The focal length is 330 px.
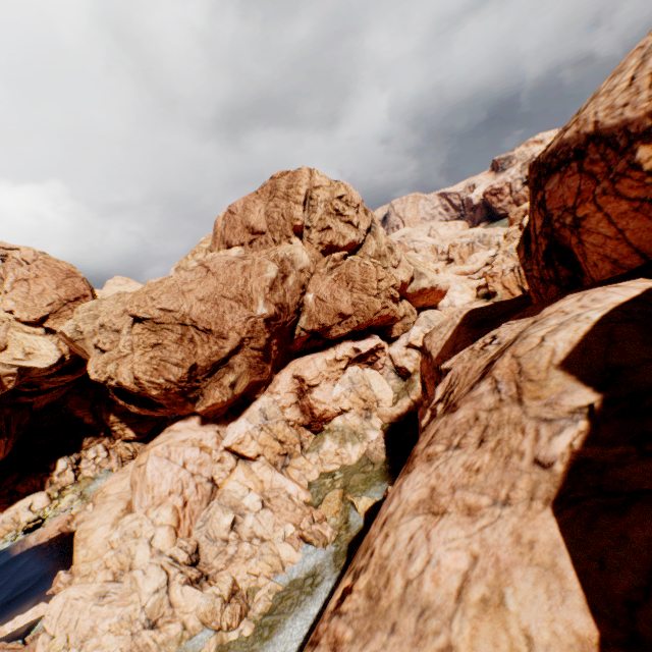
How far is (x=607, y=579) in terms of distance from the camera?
3666mm

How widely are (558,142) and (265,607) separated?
2962 centimetres

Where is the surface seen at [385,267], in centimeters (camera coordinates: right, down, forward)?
(804, -790, 4397)

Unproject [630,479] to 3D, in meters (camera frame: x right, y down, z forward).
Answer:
(3.92, 1.97, 4.20)

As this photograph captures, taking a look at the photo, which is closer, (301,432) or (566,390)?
(566,390)

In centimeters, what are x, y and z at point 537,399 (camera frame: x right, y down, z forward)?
(409, 143, 631)

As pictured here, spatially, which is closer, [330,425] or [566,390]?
[566,390]

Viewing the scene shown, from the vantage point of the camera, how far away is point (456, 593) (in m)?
4.61

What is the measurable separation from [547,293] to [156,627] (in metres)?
29.7

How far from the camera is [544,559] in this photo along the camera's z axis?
4199 millimetres

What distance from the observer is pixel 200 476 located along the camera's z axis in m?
31.7

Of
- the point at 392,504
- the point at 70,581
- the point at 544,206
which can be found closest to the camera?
the point at 392,504

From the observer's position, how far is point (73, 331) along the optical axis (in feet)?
128

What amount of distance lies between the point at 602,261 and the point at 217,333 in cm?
2926

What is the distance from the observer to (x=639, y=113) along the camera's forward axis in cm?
830

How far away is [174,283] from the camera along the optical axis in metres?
34.0

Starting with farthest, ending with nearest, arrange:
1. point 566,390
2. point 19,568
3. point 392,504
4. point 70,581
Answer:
point 19,568
point 70,581
point 392,504
point 566,390

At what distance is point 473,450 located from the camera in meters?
6.62

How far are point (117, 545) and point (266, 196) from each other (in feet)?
135

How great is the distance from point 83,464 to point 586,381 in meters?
71.8

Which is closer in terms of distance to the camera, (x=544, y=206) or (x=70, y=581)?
(x=544, y=206)

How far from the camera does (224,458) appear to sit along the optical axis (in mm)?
33125

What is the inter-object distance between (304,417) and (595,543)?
116ft
